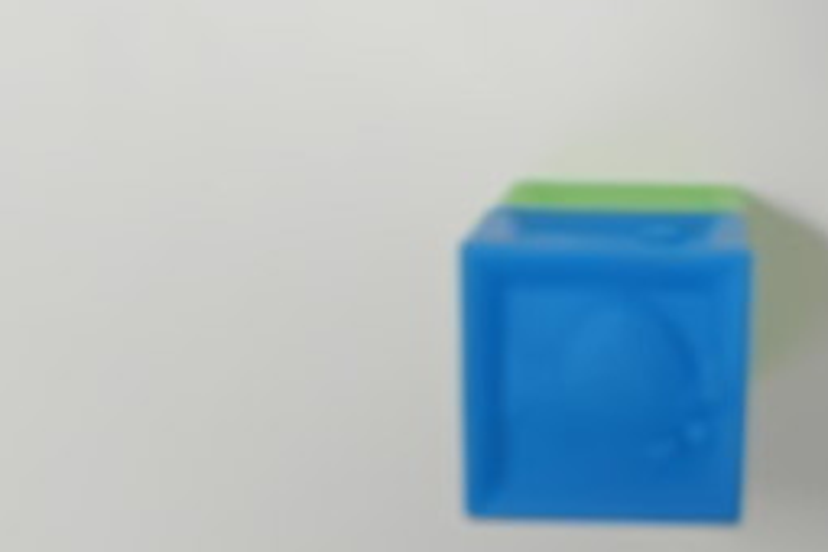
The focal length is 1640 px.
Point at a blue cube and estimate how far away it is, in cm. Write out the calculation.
Location: (605, 316)
Edge pixels: (466, 360), (745, 367)
Size in the image = √((745 - 466)² + (367 - 360)²) = 279 px
True size ≈ 5.2 cm
Depth = focal length · true size / size in the image = 1640 · 5.2 / 279 = 30.6 cm
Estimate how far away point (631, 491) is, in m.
0.312
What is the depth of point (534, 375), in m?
0.307
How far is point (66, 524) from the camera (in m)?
0.423
